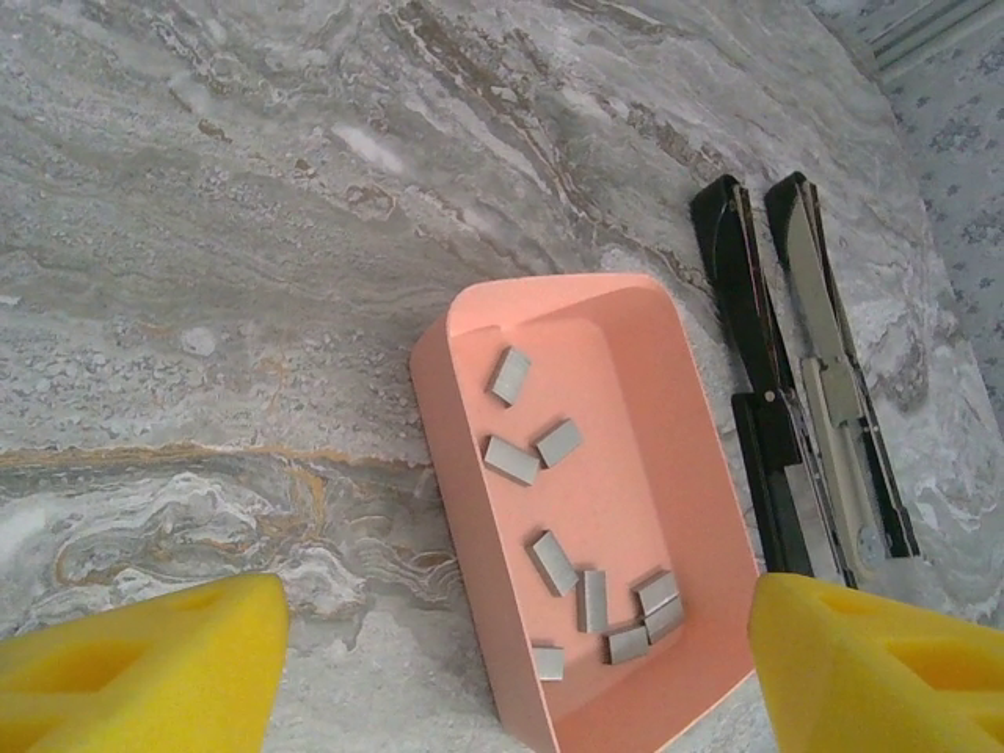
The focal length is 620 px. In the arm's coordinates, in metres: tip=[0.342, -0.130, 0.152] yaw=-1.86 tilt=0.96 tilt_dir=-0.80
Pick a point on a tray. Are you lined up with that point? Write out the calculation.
Tray: pixel (639, 502)
Where the gripper would land if it went straight down: (277, 605)
Offset right in the image ≈ 0.169 m
Offset up in the image ≈ 0.047 m
Image right, in the arm's axes = (cos(yaw), sin(yaw)) = (cos(-1.86), sin(-1.86)) = (-0.285, -0.958)
Image up, in the arm's axes = (-sin(yaw), cos(yaw)) = (0.958, -0.285)
Move = offset right × image right + offset up × image up = 0.169 × (-0.285, -0.958) + 0.047 × (0.958, -0.285) = (-0.003, -0.175) m
New position = tip + move = (0.342, -0.130) + (-0.003, -0.175) = (0.339, -0.305) m
Distance to move = √((-0.003)² + (-0.175)²) = 0.175 m
Lined up (within 0.02 m)? 0.175 ≥ 0.02, so no
